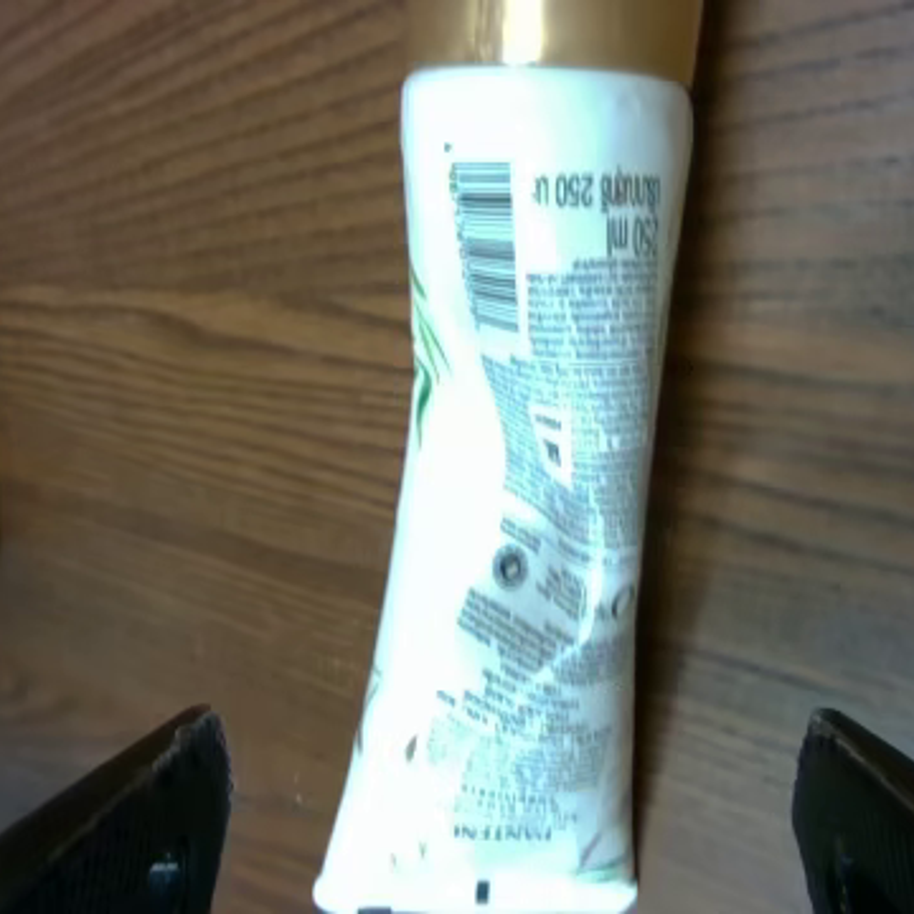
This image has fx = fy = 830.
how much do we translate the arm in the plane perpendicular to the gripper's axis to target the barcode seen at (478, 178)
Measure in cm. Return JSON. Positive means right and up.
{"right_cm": -0.5, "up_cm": 5.7}
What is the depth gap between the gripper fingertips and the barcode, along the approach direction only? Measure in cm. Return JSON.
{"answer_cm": 5.6}
